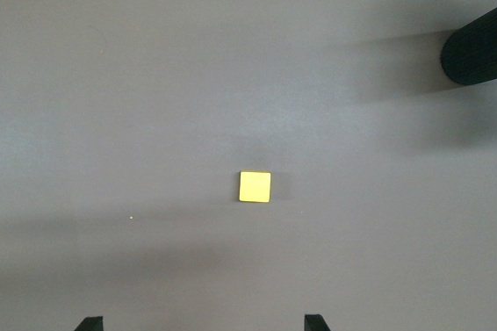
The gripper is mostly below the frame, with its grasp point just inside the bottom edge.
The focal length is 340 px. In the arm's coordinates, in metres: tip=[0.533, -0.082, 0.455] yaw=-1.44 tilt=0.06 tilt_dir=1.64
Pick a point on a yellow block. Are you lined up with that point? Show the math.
Yellow block: at (255, 183)
Where the gripper would land: (234, 202)
Gap right in the picture ≈ 0.036 m
Gap up in the picture ≈ 0.039 m
Picture right, in the arm's axes = (cos(yaw), sin(yaw)) = (cos(-1.44), sin(-1.44)) = (0.130, -0.991)
Picture up, in the arm's axes = (-sin(yaw), cos(yaw)) = (0.991, 0.130)
Move = gap right × picture right + gap up × picture up = 0.036 × (0.130, -0.991) + 0.039 × (0.991, 0.130) = (0.043, -0.031) m
New position = tip + move = (0.533, -0.082) + (0.043, -0.031) = (0.576, -0.113) m
Distance to move = √(0.043² + (-0.031)²) = 0.053 m
Lined up (within 0.02 m)? 0.053 ≥ 0.02, so no
